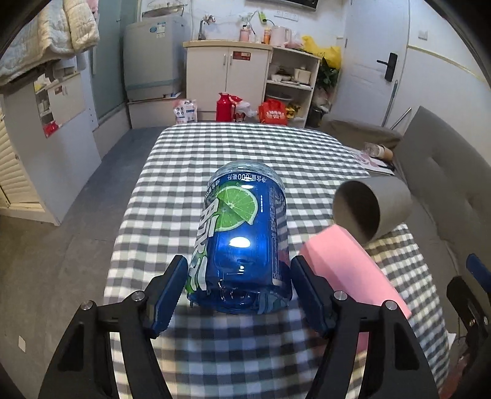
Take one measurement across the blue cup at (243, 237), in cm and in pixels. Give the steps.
Real size ≈ 5.7 cm
Opposite edges: (196, 237), (287, 237)
Size in the image = 287 − 196 = 91 px
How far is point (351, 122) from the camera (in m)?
0.75
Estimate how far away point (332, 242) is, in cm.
12.3
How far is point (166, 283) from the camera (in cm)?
8.0
